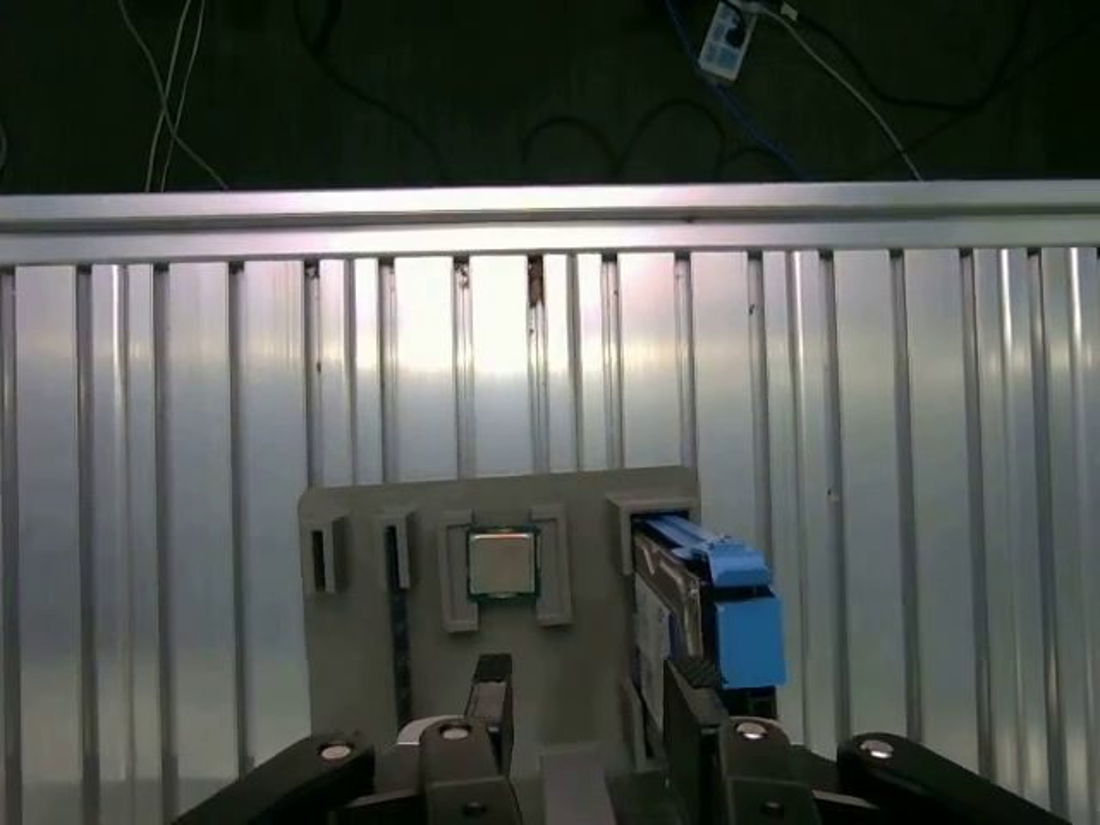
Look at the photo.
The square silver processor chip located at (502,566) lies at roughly 34.1 centimetres from the camera.
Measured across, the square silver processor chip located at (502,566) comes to 3.3 centimetres.
